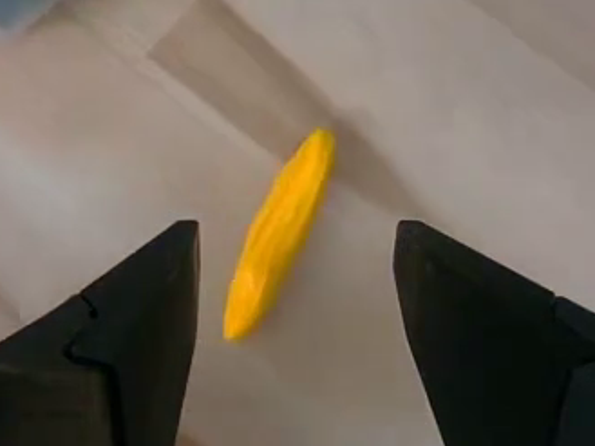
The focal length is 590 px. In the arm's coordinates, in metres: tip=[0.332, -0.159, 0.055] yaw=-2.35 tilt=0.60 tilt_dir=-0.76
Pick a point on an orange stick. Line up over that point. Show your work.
Orange stick: pixel (279, 233)
Where the gripper would land: (294, 269)
Offset right in the picture ~ -0.004 m
Offset up in the picture ~ 0.010 m
Picture right, in the arm's axes = (cos(yaw), sin(yaw)) = (cos(-2.35), sin(-2.35)) = (-0.703, -0.711)
Picture up, in the arm's axes = (-sin(yaw), cos(yaw)) = (0.711, -0.703)
Move = offset right * picture right + offset up * picture up = -0.004 * (-0.703, -0.711) + 0.010 * (0.711, -0.703) = (0.010, -0.004) m
Goal = tip + move = (0.332, -0.159) + (0.010, -0.004) = (0.342, -0.163) m
Distance to move = sqrt(0.010**2 + (-0.004)**2) = 0.011 m
Lined up before moving (within 0.02 m)? 0.011 < 0.02, so yes
